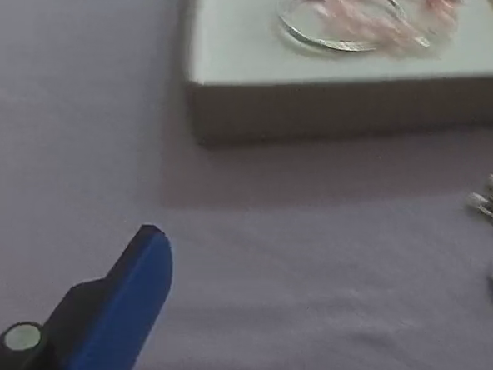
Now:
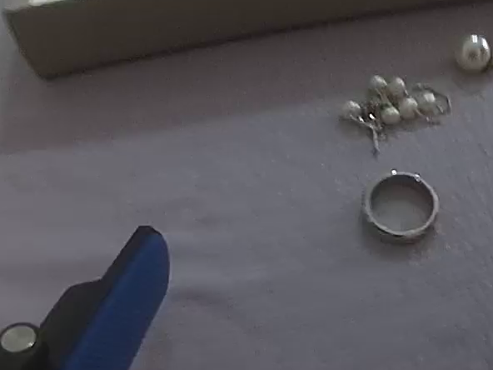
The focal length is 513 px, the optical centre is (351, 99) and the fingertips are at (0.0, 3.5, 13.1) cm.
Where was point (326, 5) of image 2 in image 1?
[455, 116]
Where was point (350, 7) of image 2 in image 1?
[472, 119]
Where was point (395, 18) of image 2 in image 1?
out of view
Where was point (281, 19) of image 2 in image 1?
[419, 123]
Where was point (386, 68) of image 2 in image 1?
out of view
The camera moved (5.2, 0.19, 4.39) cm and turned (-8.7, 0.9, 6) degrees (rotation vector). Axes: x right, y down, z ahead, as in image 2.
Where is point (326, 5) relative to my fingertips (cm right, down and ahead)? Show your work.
In image 1: (455, 116)
Lens distortion: small
With the camera's turn undone = (455, 116) rotated by (8.7, -0.9, -6) degrees = (445, 27)
Shift in x = 445 - 326 = 119 px
Pixels from centre = 445 - 351 = 94 px
Depth = (focal length * move right - pixels from centre * move ahead) / shift = (513 * 5.2 - 94 * 4.39) / 119 = (2667.6 - 412.66) / 119 = 2254.94 / 119 = 18.9 cm
Right of the camera = (x - centre x) * depth / focal length = (326 - 351) * 18.9 / 513 = -0.9 cm
Down from the camera = (y - centre y) * depth / focal length = (5 - 99) * 18.9 / 513 = -3.5 cm
Offset = (right, down, depth) - fingertips = (-0.9, -3.5, 18.9) - (0.0, 3.5, 13.1) = (-0.9, -7.0, 5.8) cm
Would the fingertips close on that exact spot? no
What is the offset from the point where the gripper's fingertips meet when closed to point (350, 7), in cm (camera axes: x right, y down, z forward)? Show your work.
In image 1: (472, 119)
Lens distortion: small
With the camera's turn undone = (472, 119) rotated by (8.7, -0.9, -6) degrees = (462, 29)
Shift in x = 462 - 350 = 112 px
Pixels from centre = 462 - 351 = 111 px
Depth = (focal length * move right - pixels from centre * move ahead) / shift = (513 * 5.2 - 111 * 4.39) / 112 = (2667.6 - 487.29) / 112 = 2180.31 / 112 = 19.5 cm
Right of the camera = (x - centre x) * depth / focal length = (350 - 351) * 19.5 / 513 = 0.0 cm
Down from the camera = (y - centre y) * depth / focal length = (7 - 99) * 19.5 / 513 = -3.5 cm
Offset = (right, down, depth) - fingertips = (0.0, -3.5, 19.5) - (0.0, 3.5, 13.1) = (0.0, -7.0, 6.4) cm
Would the fingertips close on that exact spot? no
